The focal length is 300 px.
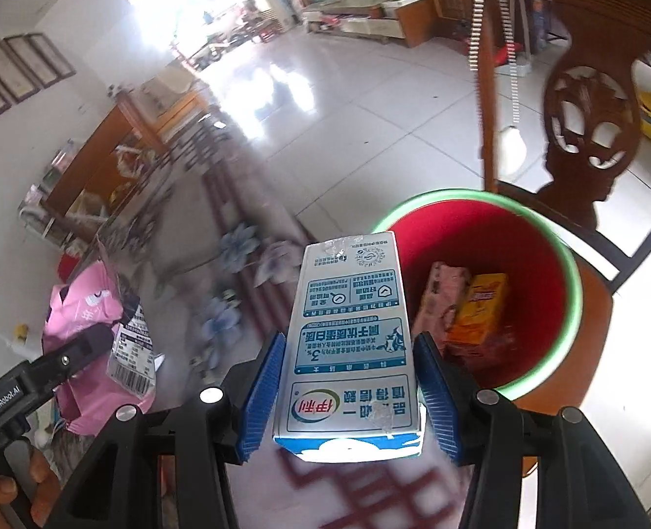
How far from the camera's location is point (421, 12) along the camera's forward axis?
1.635m

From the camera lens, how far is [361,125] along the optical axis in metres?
1.568

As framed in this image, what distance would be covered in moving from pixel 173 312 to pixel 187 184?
25.0 cm

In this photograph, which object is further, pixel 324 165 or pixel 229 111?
pixel 229 111

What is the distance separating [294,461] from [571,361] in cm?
47.7

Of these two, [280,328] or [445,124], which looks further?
[445,124]

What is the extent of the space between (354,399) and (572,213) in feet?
1.739

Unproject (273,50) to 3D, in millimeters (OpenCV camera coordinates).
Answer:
(-764, -2873, 3270)

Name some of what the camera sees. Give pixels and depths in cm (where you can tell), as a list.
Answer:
- red bin (535, 248): 28.9 cm
- pink pack (439, 302)
- carved wooden chair (588, 140): 28.1 cm
- orange box (480, 311)

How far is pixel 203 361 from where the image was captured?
280mm

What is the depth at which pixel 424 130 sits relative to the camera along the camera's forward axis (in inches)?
53.05

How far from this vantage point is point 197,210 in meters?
0.416

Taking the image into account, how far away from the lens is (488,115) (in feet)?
1.309

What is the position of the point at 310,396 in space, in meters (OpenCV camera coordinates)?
(-0.006, 0.048, 0.102)

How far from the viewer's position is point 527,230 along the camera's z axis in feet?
0.953

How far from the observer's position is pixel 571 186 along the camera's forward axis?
35.8 cm

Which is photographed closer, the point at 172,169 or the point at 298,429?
the point at 298,429

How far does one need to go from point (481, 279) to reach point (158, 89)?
132.26 inches
